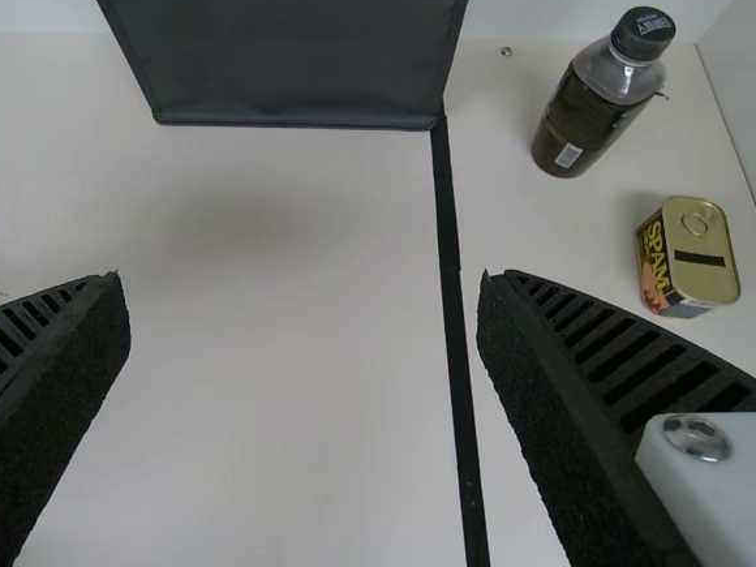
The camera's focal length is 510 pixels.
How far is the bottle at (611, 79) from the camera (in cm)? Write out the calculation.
True size ~ 16.3 cm
Opposite edges: (538, 163), (668, 15)
Size in pixels = sqrt((668 - 538)**2 + (163 - 15)**2) = 197 px
Distance from the camera = focal length * true size / size in pixels = 510 * 16.3 / 197 = 42.2 cm
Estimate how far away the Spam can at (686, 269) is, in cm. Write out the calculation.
True size ~ 10.6 cm
Opposite edges: (672, 196), (696, 315)
Size in pixels = sqrt((696 - 672)**2 + (315 - 196)**2) = 121 px
Distance from the camera = focal length * true size / size in pixels = 510 * 10.6 / 121 = 44.7 cm
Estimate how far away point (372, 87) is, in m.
0.49
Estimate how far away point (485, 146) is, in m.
0.53
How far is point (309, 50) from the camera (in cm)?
45.2
